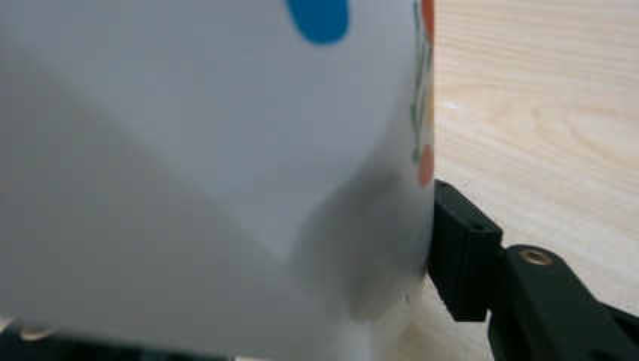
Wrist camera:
pixel (446, 145) distance to camera ... 166 mm
pixel (437, 312) distance to camera ... 122 mm
pixel (531, 53) distance to camera ... 189 mm
pixel (463, 173) distance to camera ... 154 mm
pixel (481, 125) distance to camera ... 168 mm
pixel (490, 309) distance to camera ... 76 mm
camera-to-pixel (614, 247) distance ... 119 mm
